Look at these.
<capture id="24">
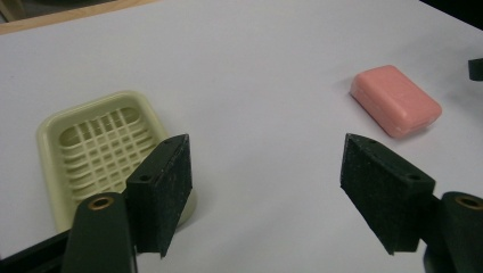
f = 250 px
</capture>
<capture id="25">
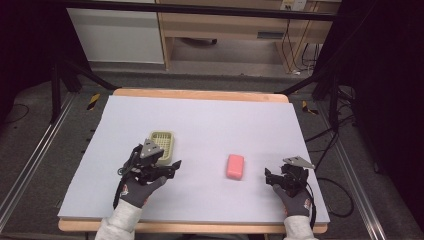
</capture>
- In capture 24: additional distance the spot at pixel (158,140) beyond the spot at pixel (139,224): 12.1 centimeters.
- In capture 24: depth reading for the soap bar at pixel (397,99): 23.7 centimeters.
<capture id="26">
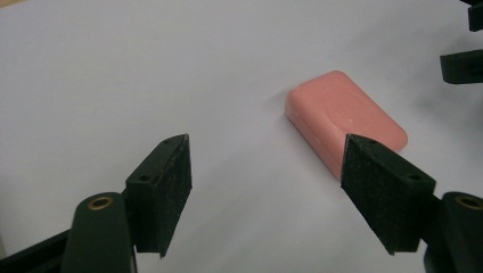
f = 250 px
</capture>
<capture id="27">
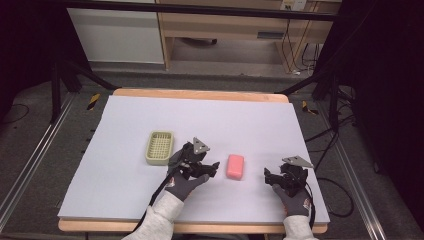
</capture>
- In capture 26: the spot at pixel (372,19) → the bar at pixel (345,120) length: 17.7 centimeters.
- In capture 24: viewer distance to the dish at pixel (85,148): 19.8 centimeters.
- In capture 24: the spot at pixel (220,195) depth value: 19.9 centimeters.
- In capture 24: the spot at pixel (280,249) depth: 17.8 centimeters.
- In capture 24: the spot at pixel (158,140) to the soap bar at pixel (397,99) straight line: 22.2 centimeters.
